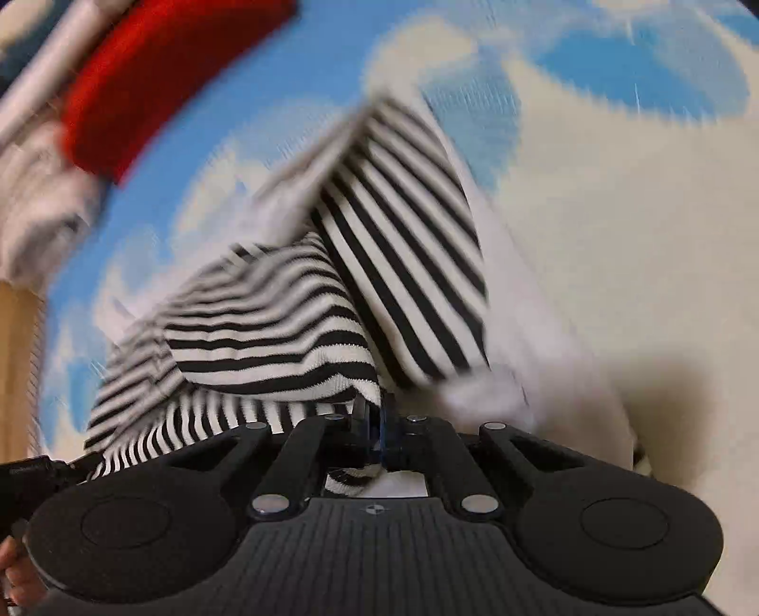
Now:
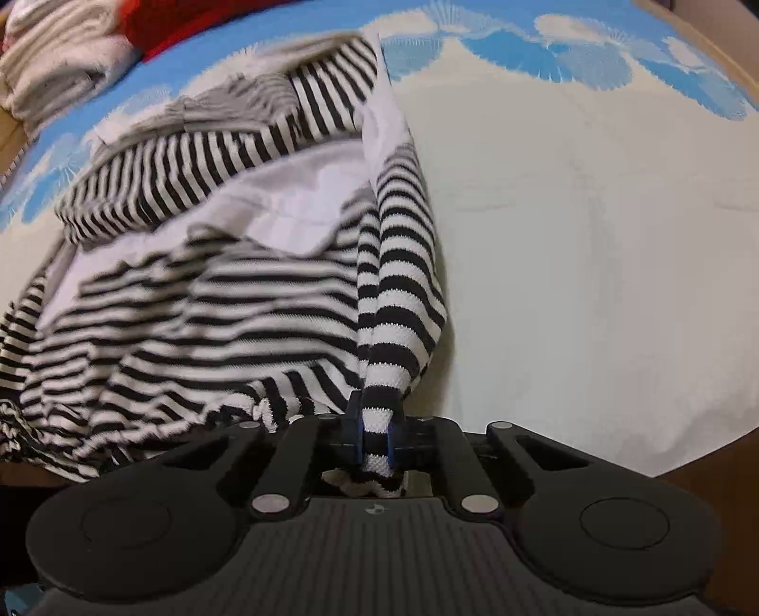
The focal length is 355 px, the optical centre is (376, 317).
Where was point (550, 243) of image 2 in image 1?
out of view
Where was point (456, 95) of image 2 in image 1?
[593, 199]
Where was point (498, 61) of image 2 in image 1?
[601, 91]
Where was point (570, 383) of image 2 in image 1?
out of view
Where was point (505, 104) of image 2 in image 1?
[666, 201]
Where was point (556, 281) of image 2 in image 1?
out of view
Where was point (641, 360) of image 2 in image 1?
out of view
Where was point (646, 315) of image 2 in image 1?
out of view
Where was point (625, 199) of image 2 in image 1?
out of view
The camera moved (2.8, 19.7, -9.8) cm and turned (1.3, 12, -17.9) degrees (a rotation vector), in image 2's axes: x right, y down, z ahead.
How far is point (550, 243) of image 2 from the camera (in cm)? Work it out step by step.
Match in image 1: out of view, so can't triangulate
Depth by eye ≈ 21.8 cm
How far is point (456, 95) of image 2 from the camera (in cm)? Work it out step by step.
Match in image 1: (593, 199)
Lens distortion: too large to triangulate
Depth by eye ≈ 30.4 cm
